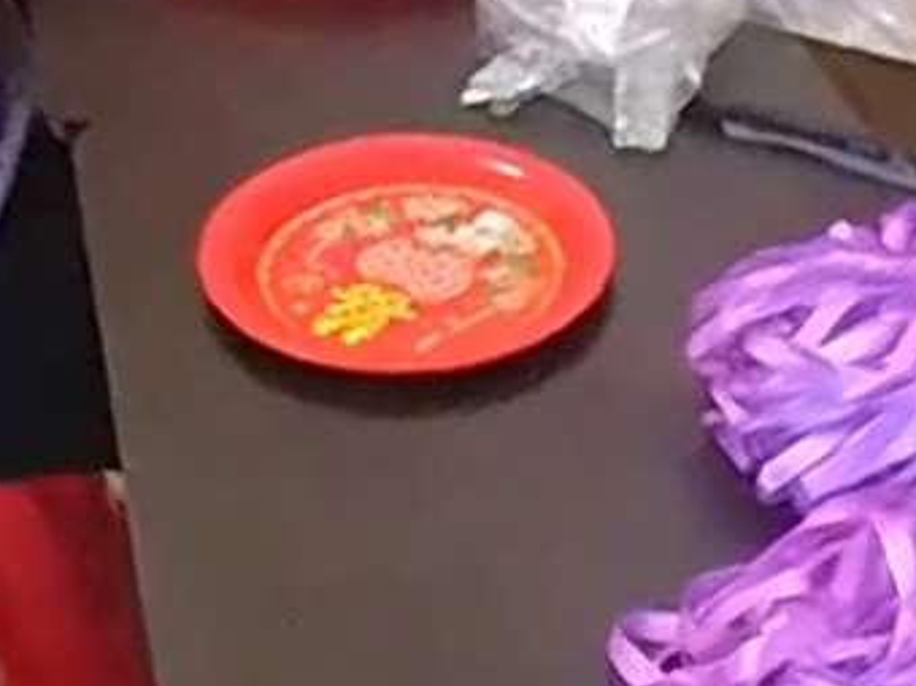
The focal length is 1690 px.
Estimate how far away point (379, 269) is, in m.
0.717
